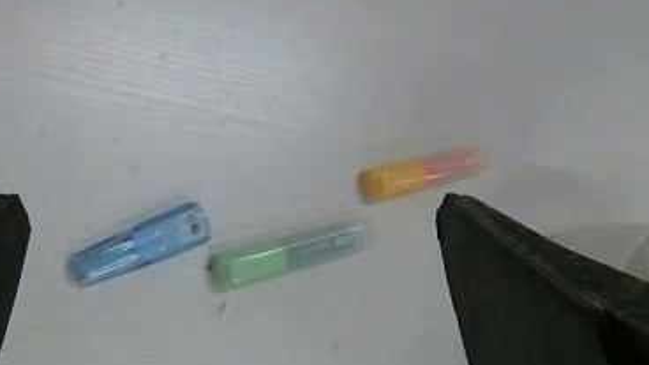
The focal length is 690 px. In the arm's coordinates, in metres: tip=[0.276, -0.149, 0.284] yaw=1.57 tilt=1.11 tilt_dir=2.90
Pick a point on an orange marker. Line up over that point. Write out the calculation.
Orange marker: at (392, 180)
Going straight down, the gripper lands at: (37, 234)
Offset right in the picture ≈ 0.235 m
Offset up in the picture ≈ 0.039 m
Picture right, in the arm's axes = (cos(yaw), sin(yaw)) = (cos(1.57), sin(1.57)) = (0.001, 1.000)
Picture up, in the arm's axes = (-sin(yaw), cos(yaw)) = (-1.000, 0.001)
Move = offset right * picture right + offset up * picture up = 0.235 * (0.001, 1.000) + 0.039 * (-1.000, 0.001) = (-0.039, 0.235) m
Target = tip + move = (0.276, -0.149) + (-0.039, 0.235) = (0.237, 0.086) m
Length of the move = sqrt((-0.039)^2 + 0.235^2) = 0.238 m
Lined up already (within 0.02 m)? 0.238 >= 0.02, so no
